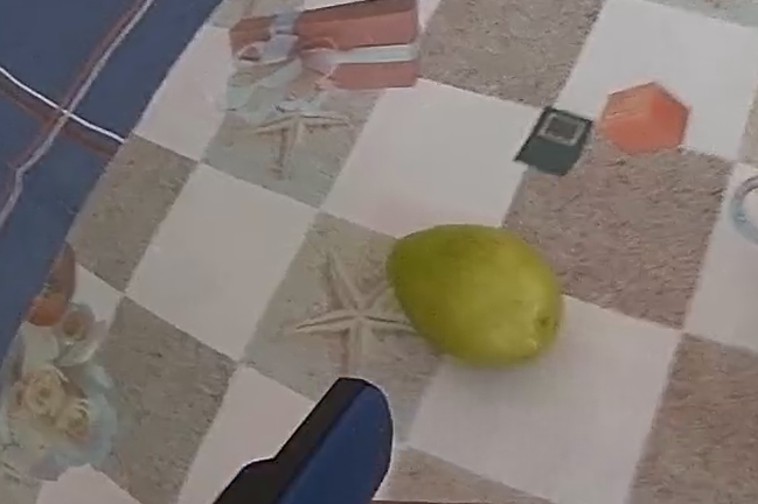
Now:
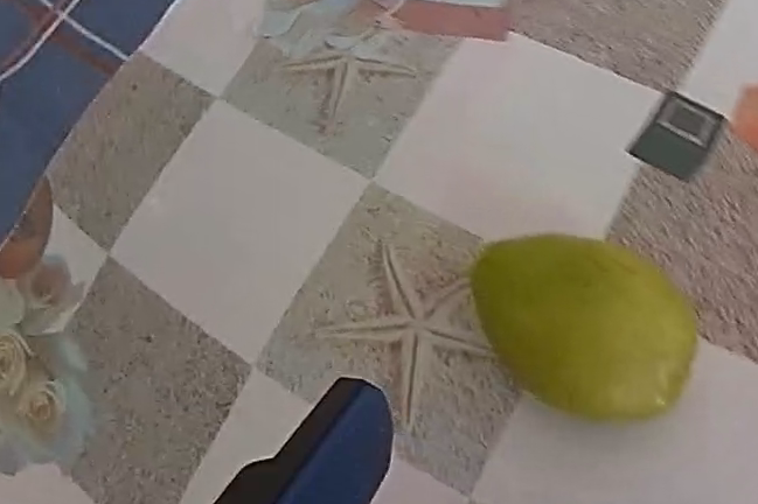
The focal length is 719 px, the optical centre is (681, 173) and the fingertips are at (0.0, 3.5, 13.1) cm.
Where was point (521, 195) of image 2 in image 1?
[433, 205]
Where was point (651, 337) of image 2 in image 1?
[513, 290]
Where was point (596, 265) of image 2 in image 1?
[473, 242]
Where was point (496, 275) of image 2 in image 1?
[402, 261]
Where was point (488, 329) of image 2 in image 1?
[404, 306]
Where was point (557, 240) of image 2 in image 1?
[446, 229]
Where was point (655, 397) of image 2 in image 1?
[527, 339]
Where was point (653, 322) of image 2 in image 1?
[514, 279]
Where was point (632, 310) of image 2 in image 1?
[497, 272]
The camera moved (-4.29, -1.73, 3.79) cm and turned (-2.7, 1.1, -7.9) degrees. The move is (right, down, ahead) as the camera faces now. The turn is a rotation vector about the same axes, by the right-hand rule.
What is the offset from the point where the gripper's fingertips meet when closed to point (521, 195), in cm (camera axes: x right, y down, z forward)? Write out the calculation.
In image 1: (433, 205)
Lens distortion: too large to triangulate
Depth by eye ≈ 18.3 cm
Right of the camera = (x − centre x) × depth / focal length = (521 − 681) × 18.3 / 719 = -4.1 cm
Down from the camera = (y − centre y) × depth / focal length = (195 − 173) × 18.3 / 719 = 0.6 cm
Offset = (right, down, depth) − fingertips = (-4.1, 0.6, 18.3) − (0.0, 3.5, 13.1) = (-4.1, -2.9, 5.2) cm
Would closing now pinch that exact spot? no
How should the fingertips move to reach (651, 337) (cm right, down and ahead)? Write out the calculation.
In image 1: (513, 290)
Lens distortion: small
Without the rotation = (513, 290) rotated by (2.7, -1.1, 7.9) degrees = (487, 231)
Disparity in x = 487 − 651 = -164 px
Pixels from centre = 487 − 681 = -194 px
Depth = (focal length × move right − pixels from centre × move ahead) / disparity = (719 × (-4.29) − (-194) × 3.79) / (-164) = (-3084.51 − (-735.26)) / (-164) = -2349.25 / (-164) = 14.3 cm
Right of the camera = (x − centre x) × depth / focal length = (651 − 681) × 14.3 / 719 = -0.6 cm
Down from the camera = (y − centre y) × depth / focal length = (337 − 173) × 14.3 / 719 = 3.3 cm
Offset = (right, down, depth) − fingertips = (-0.6, 3.3, 14.3) − (0.0, 3.5, 13.1) = (-0.6, -0.2, 1.2) cm
Would closing now pinch that exact spot? maybe
